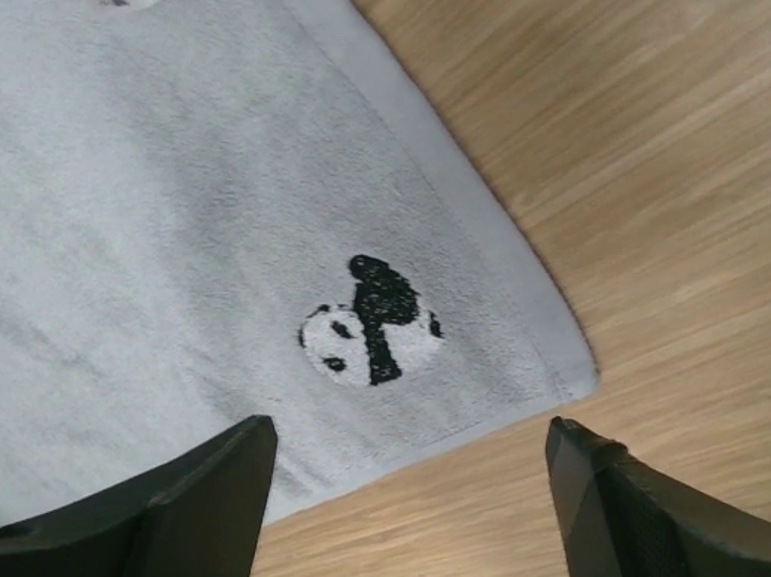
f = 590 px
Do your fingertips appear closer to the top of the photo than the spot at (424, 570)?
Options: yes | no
yes
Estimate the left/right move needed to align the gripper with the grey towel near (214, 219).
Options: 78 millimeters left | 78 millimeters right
78 millimeters left
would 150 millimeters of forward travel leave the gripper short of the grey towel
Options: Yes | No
No
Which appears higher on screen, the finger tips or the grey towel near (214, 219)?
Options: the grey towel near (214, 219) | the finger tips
the grey towel near (214, 219)
